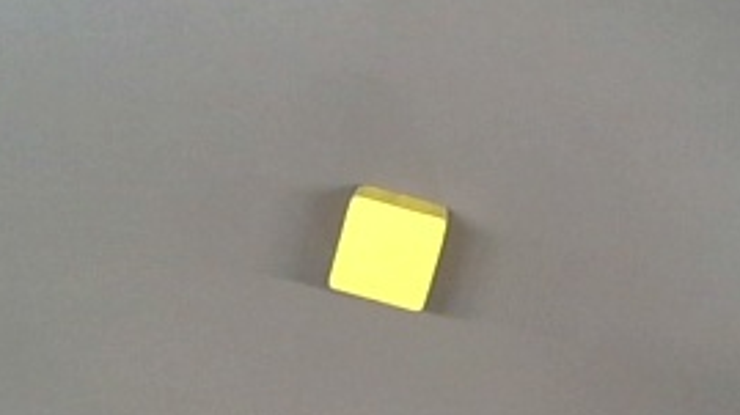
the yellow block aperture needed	4.8 cm
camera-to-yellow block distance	53.4 cm
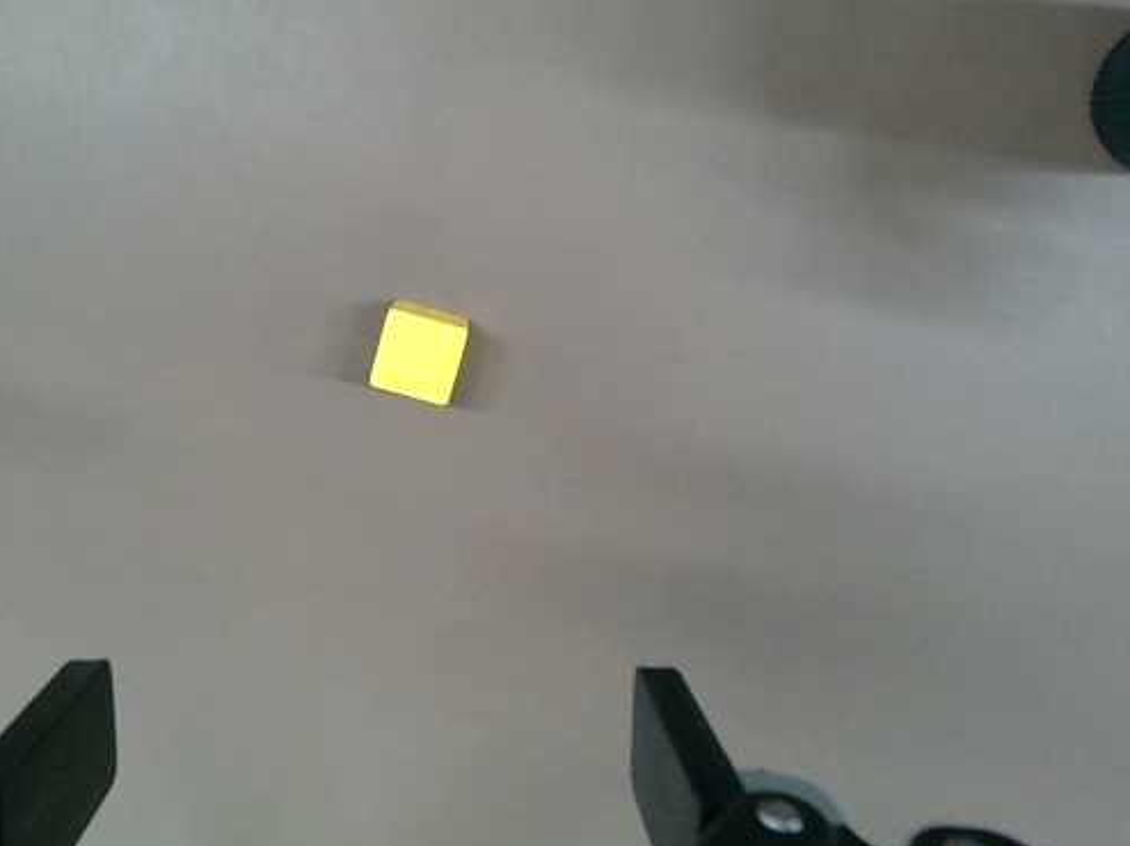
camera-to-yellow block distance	53.3 cm
